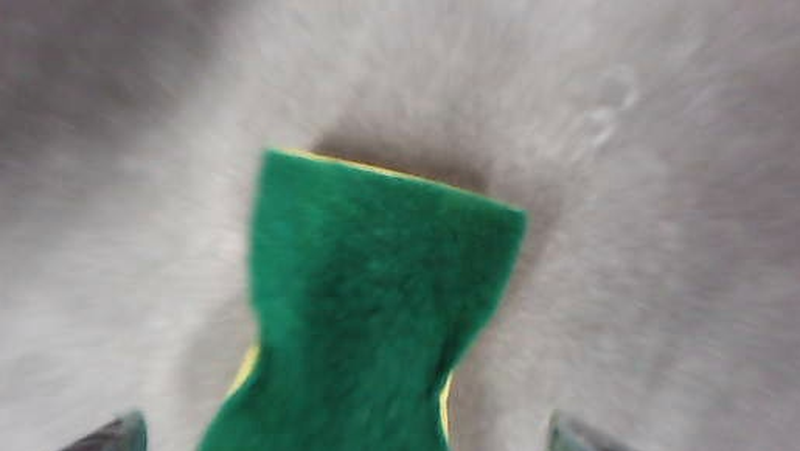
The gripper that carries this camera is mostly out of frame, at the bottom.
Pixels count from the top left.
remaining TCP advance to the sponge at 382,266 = 4.4 centimeters
